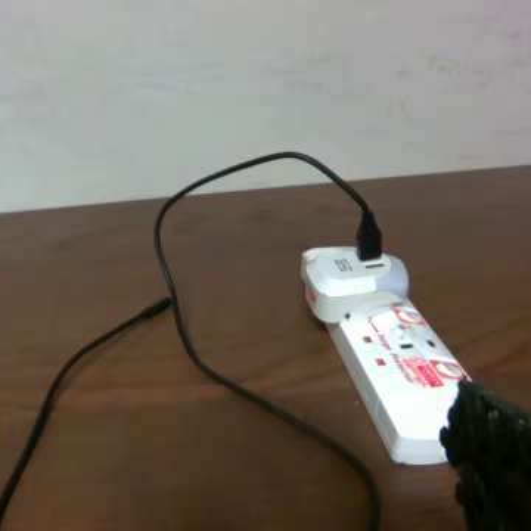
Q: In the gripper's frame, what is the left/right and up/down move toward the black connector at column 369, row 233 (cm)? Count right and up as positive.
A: [12.5, -5.4]
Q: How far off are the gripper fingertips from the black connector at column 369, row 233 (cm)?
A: 28.9
